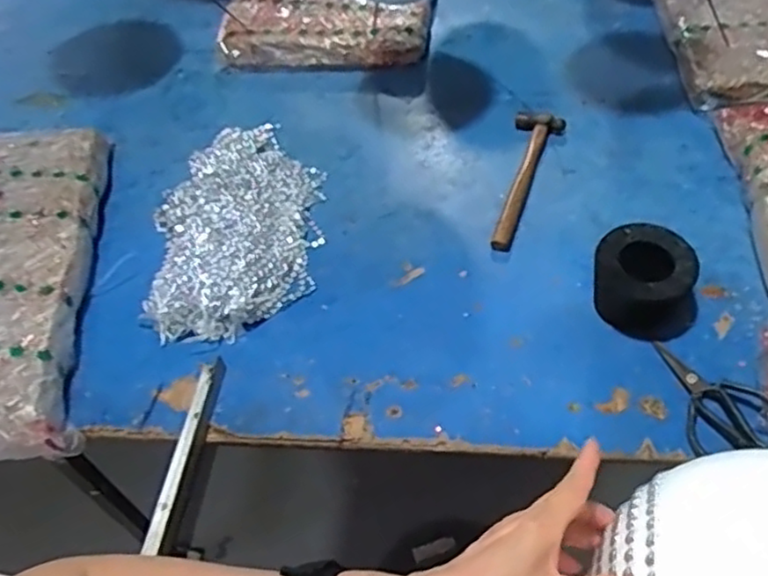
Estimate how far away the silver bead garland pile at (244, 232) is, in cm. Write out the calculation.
Edges: (232, 128), (232, 341)
Actual size: about 29.2 cm
Apparent size = 341 - 128 = 213 px
Focal length: about 670 px
Depth = focal length * actual size / apparent size = 670 * 29.2 / 213 = 91.8 cm
